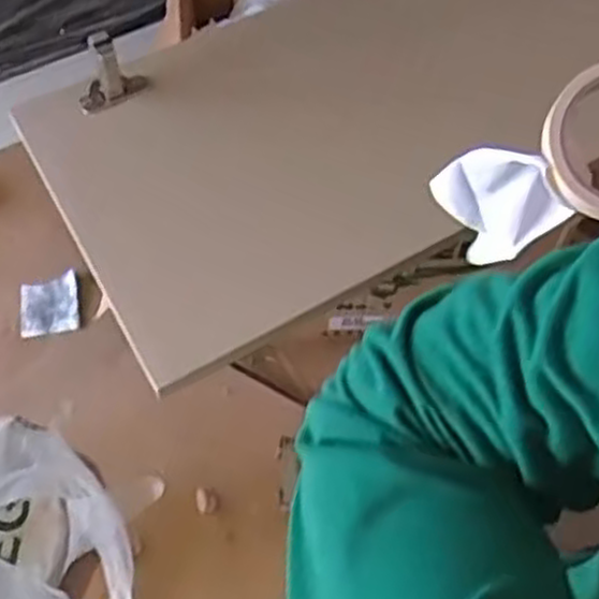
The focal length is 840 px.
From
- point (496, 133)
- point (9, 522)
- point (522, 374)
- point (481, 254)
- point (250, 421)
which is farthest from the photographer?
point (496, 133)

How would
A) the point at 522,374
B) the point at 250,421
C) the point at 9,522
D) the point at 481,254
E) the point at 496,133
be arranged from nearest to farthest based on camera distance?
the point at 522,374, the point at 481,254, the point at 9,522, the point at 250,421, the point at 496,133

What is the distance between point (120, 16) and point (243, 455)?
0.60 meters

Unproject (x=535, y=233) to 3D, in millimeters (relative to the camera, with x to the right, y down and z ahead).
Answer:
(157, -44, 551)

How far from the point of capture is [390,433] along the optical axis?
0.31 m

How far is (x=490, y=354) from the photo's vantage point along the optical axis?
287mm

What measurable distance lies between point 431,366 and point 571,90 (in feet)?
0.92

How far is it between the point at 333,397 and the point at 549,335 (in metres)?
0.10

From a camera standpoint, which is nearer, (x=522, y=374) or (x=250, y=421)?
(x=522, y=374)

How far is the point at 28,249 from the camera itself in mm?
924

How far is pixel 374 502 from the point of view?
0.929ft

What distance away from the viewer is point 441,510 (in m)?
0.28

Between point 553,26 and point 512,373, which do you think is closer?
point 512,373

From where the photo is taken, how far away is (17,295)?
901 mm

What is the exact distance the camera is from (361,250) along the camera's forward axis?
103.2 centimetres

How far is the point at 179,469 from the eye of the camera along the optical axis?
82.3cm

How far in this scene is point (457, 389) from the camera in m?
0.30

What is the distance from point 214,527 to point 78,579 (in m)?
0.13

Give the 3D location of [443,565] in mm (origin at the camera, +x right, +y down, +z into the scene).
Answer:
(43, 79, 257)

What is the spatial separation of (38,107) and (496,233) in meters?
0.41

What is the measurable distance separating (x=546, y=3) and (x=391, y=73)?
0.19 metres

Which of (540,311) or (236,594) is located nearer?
(540,311)

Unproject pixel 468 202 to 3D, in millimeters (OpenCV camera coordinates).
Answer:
(115, -66, 562)
